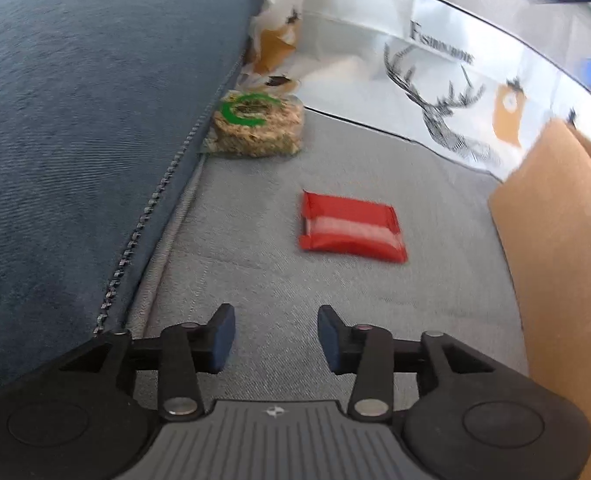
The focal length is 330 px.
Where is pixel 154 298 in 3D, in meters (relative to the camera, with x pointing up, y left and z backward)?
(-0.035, 0.083, -0.176)

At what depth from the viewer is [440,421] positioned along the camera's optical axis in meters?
0.053

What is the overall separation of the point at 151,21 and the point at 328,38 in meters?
0.339

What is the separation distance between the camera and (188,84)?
18.7 centimetres

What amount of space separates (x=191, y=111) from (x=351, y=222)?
141 mm

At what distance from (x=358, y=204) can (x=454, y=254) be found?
96mm

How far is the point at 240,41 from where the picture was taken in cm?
29.9

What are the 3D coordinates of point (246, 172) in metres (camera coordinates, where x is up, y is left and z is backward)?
(0.055, 0.039, -0.257)

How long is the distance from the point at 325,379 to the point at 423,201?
0.192 m

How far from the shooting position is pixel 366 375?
0.241ft

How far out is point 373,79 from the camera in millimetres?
418

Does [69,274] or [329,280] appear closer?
[69,274]

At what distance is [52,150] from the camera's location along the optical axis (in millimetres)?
76

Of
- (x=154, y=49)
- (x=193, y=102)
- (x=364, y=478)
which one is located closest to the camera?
(x=364, y=478)

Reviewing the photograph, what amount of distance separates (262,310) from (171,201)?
0.096m

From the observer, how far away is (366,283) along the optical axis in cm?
21.5

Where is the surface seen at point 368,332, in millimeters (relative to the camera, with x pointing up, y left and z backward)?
(-29, -23, -99)

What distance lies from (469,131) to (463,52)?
0.443 feet

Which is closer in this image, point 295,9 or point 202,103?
point 202,103

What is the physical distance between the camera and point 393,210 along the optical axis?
0.258 meters

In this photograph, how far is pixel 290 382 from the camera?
164 millimetres

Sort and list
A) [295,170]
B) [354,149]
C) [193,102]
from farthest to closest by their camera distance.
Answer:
1. [354,149]
2. [295,170]
3. [193,102]

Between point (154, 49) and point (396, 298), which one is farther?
point (396, 298)
